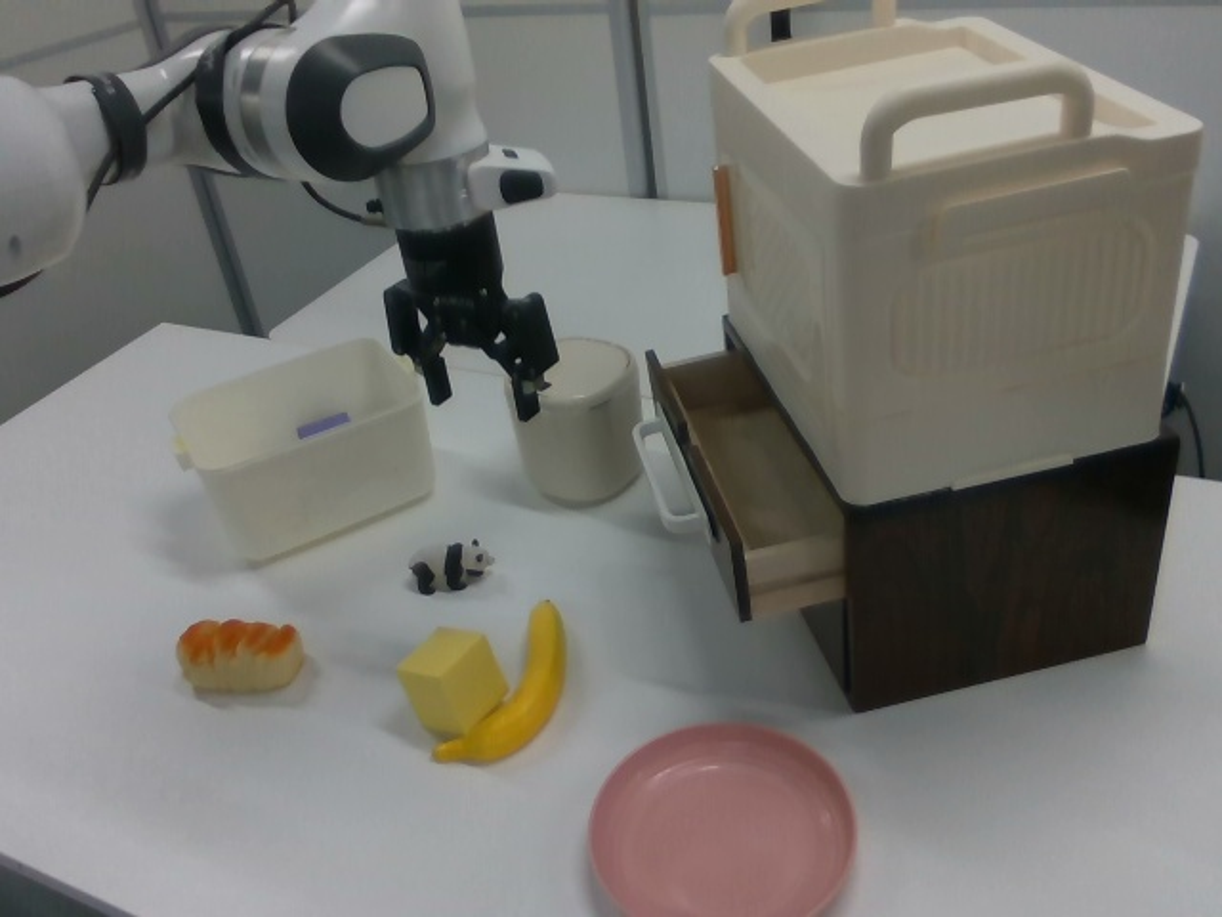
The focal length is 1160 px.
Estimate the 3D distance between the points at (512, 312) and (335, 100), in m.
0.214
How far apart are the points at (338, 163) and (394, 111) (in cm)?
5.0
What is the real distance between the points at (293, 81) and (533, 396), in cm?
30.5
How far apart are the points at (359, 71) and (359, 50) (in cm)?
1.7
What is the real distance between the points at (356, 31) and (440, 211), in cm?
13.8
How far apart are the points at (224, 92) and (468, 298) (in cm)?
23.0
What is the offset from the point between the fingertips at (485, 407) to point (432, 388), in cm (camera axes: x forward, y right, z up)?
0.7, -4.5, 1.6
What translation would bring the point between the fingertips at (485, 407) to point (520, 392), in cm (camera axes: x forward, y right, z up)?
-4.5, 3.2, 1.0
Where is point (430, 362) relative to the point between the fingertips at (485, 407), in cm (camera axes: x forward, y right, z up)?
0.0, -4.6, 3.8
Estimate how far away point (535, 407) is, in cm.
91.8
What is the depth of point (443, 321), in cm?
90.6
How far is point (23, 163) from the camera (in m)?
0.565
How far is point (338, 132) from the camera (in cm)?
71.9
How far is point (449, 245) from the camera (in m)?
0.845
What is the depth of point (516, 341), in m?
0.905
